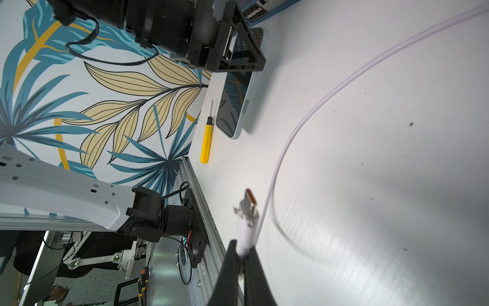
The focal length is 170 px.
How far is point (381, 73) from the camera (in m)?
0.136
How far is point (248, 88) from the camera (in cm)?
22.8
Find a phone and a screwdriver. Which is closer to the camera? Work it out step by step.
Phone: at (233, 105), depth ≈ 24.9 cm
Screwdriver: at (207, 134), depth ≈ 43.6 cm
Depths: 24.9 < 43.6
Closer: phone
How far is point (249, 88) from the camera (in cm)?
22.9
